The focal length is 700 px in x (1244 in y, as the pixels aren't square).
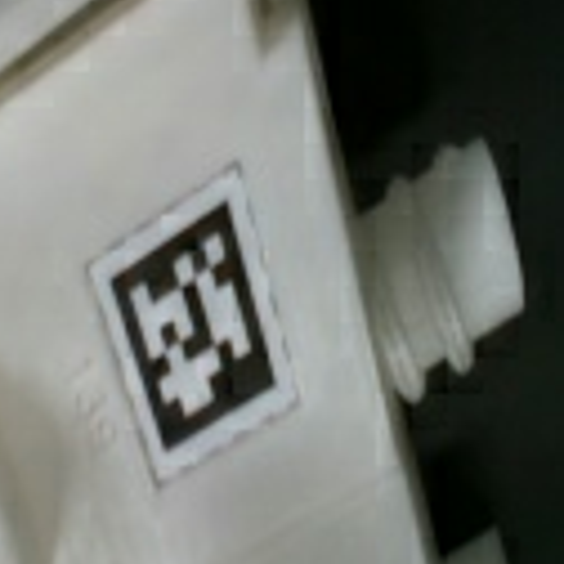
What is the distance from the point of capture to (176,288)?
10.8cm

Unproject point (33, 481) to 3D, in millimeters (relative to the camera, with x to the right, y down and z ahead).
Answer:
(-41, 19, 115)

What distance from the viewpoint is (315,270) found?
0.352 ft

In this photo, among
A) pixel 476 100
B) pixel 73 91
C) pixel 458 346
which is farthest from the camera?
pixel 476 100

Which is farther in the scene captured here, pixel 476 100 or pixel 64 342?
pixel 476 100

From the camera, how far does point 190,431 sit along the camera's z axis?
114 millimetres

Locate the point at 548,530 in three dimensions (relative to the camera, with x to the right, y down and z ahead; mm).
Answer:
(69, 36, 191)

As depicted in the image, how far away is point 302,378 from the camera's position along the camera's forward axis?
4.42 inches

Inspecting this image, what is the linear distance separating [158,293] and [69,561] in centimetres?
3.3

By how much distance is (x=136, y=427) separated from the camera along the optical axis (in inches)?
4.47

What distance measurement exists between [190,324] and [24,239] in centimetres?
2.6

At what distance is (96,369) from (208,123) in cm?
3.0

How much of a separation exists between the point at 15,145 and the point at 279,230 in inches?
1.55

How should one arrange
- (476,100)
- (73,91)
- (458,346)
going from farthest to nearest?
(476,100) > (458,346) > (73,91)

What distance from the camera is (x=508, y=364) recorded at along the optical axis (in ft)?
0.58

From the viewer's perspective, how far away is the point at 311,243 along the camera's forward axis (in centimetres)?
10.6

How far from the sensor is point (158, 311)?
4.27 inches

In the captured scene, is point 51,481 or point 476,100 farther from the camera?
point 476,100

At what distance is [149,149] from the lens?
0.334 ft

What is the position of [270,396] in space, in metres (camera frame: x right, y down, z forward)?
(-0.002, 0.010, 0.113)

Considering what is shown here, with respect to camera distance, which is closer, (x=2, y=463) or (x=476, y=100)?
(x=2, y=463)

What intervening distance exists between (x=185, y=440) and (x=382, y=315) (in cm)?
3.8

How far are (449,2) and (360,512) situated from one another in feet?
0.23
